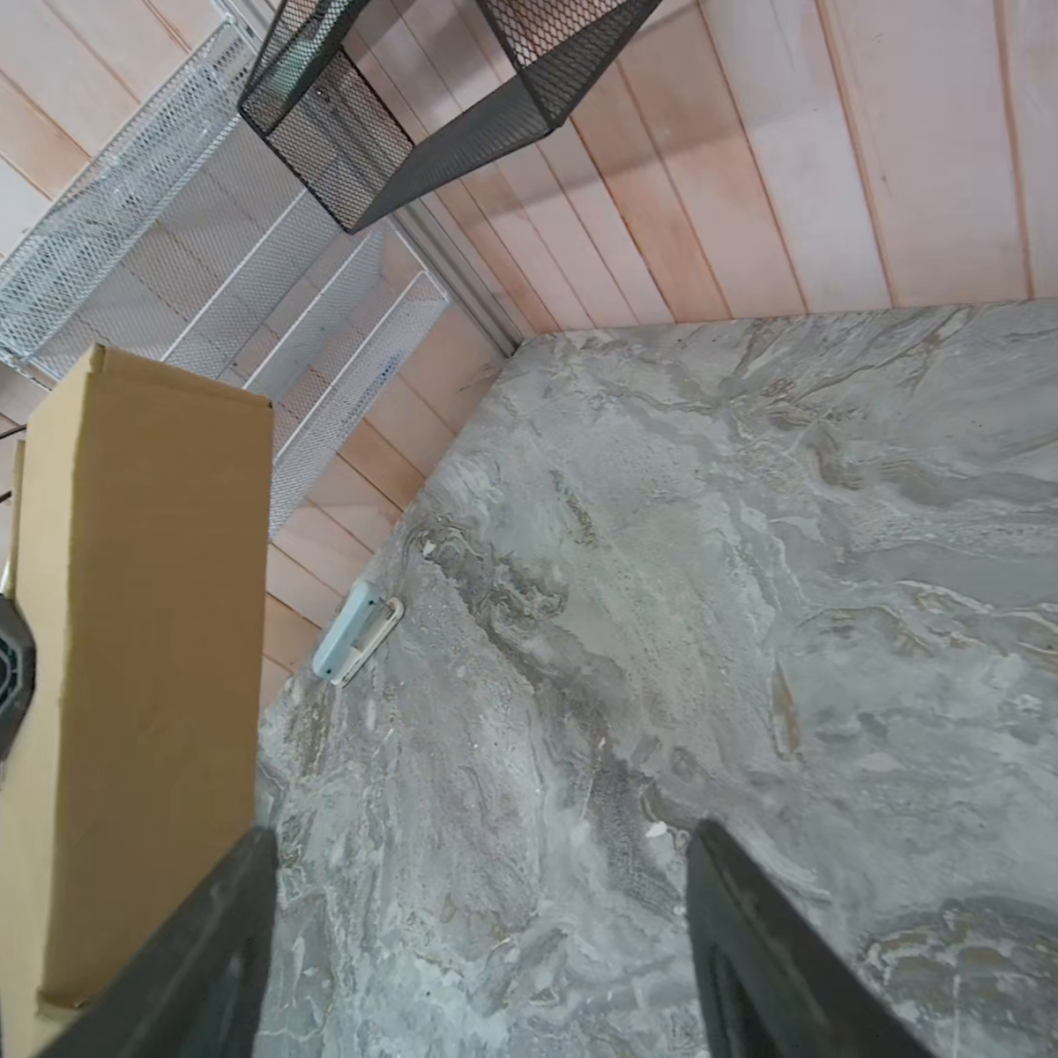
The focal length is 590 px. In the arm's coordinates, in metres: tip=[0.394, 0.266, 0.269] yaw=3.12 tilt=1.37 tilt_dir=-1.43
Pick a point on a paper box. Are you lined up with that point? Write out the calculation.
Paper box: pixel (141, 596)
Where the gripper would land if lowered straight down: below the picture
Gap right in the picture ≈ -0.094 m
Gap up in the picture ≈ 0.076 m
Picture right, in the arm's axes = (cos(yaw), sin(yaw)) = (cos(3.12), sin(3.12)) = (-1.000, 0.022)
Picture up, in the arm's axes = (-sin(yaw), cos(yaw)) = (-0.022, -1.000)
Move = gap right × picture right + gap up × picture up = -0.094 × (-1.000, 0.022) + 0.076 × (-0.022, -1.000) = (0.092, -0.078) m
Target = tip + move = (0.394, 0.266) + (0.092, -0.078) = (0.486, 0.188) m
Length of the move = √(0.092² + (-0.078)²) = 0.121 m
Lined up (within 0.02 m)? 0.121 ≥ 0.02, so no
